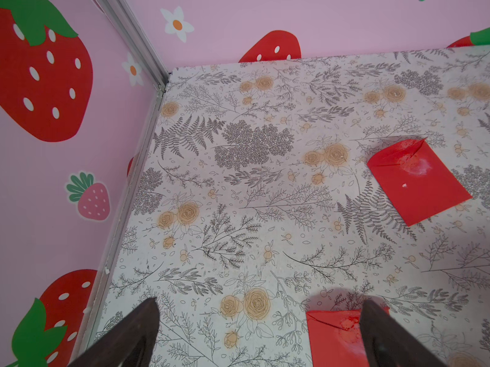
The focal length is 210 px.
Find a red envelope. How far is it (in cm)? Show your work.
Pixel: (421, 186)
Edge pixels: (389, 198), (442, 163)
Size in pixels = √((442 − 389)² + (198 − 163)²) = 64 px
Real size ≈ 10.2 cm
Depth = focal length × real size ÷ size in pixels = 210 × 10.2 ÷ 64 = 33.5 cm
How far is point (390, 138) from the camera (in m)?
0.35
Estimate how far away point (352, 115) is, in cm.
37.7
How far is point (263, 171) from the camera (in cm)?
36.0
